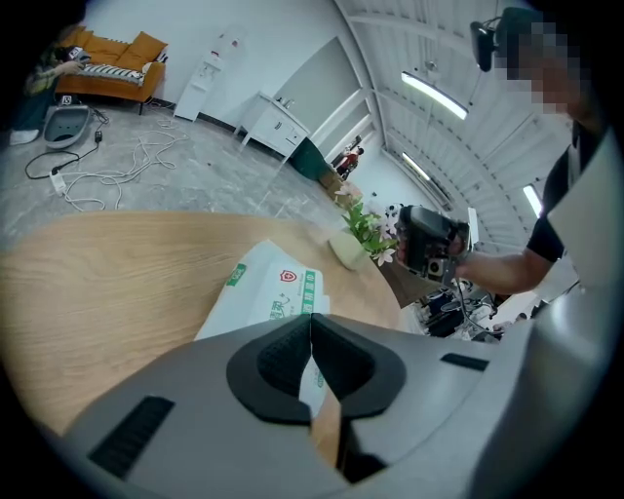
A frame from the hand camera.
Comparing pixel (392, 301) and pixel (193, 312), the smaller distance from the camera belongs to pixel (193, 312).
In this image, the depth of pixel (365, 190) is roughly 202.2 in.
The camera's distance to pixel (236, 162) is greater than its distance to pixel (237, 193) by 12.3 in.
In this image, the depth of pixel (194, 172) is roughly 33.3 in.
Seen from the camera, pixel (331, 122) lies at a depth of 117.7 in.
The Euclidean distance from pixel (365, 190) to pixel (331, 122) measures 111.4 in.
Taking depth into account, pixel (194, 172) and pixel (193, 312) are 47.4 in apart.
